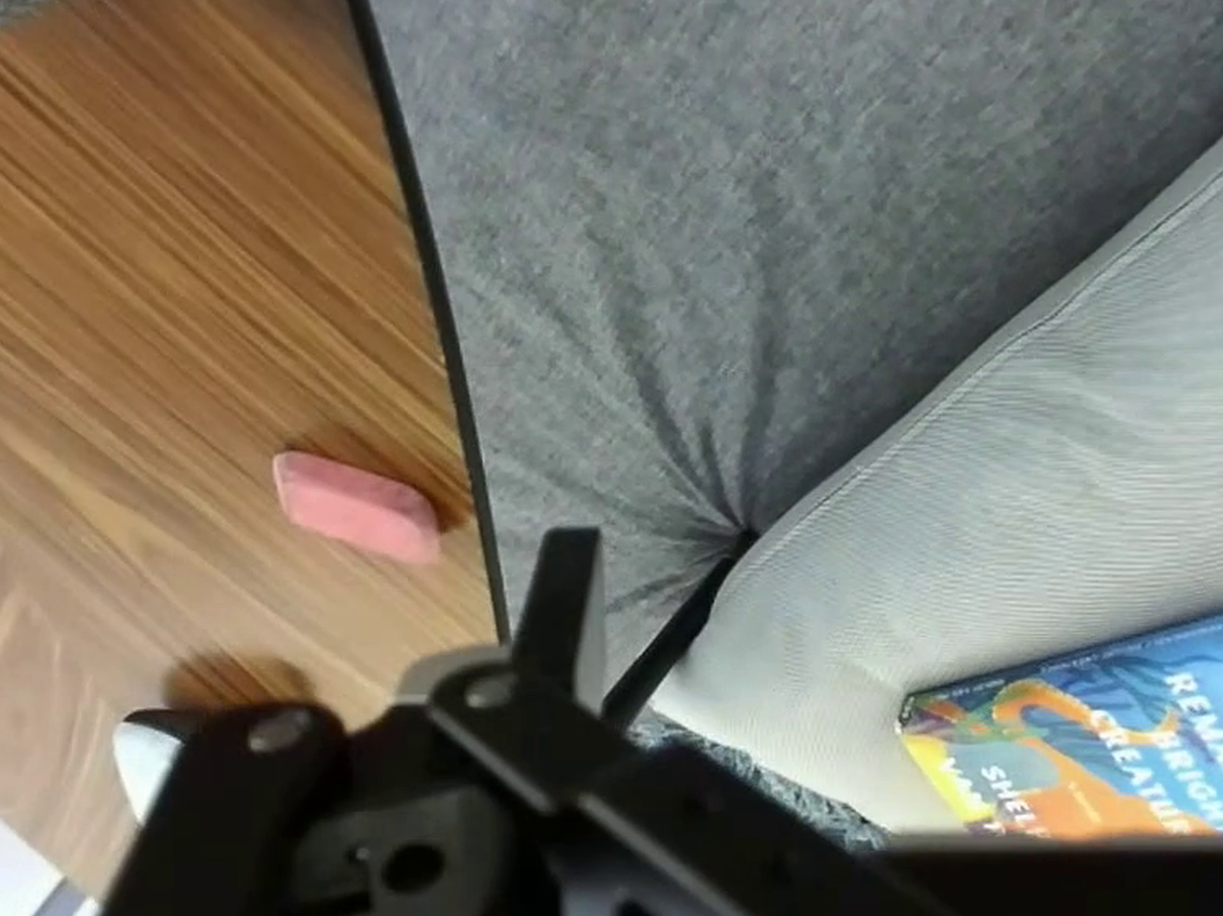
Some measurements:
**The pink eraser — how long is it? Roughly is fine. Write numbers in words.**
two inches

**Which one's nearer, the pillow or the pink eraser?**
the pink eraser

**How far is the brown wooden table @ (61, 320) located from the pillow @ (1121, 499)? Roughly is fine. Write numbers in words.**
twenty inches

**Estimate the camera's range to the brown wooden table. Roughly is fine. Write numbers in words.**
fourteen inches

